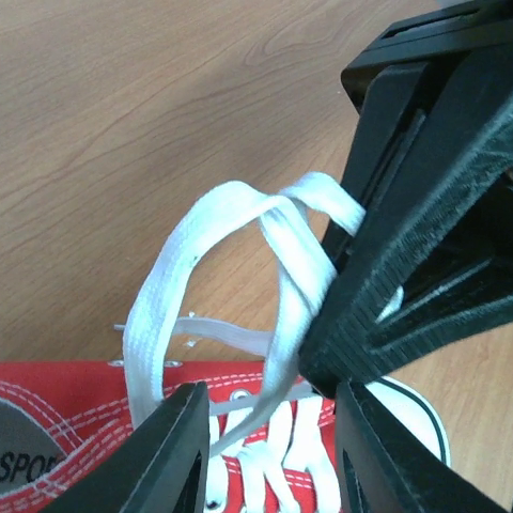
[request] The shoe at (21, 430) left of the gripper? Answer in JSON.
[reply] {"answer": true}
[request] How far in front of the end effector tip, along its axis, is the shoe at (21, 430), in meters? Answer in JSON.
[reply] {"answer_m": 0.041}
